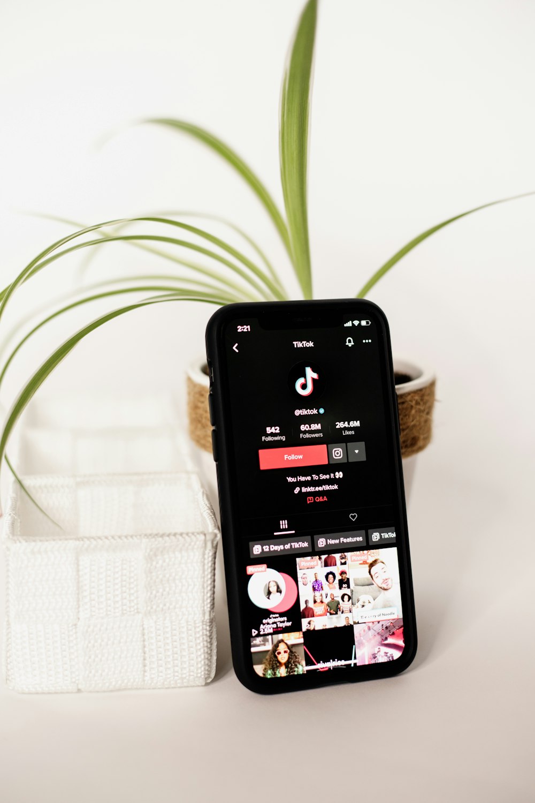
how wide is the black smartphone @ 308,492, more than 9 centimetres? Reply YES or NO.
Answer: NO
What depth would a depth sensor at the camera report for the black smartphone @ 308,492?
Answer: About 43.9 centimetres
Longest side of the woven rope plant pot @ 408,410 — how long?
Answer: About 11.2 centimetres
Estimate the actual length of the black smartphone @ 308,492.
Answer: About 14.5 centimetres
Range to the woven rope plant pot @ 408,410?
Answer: About 52.1 centimetres
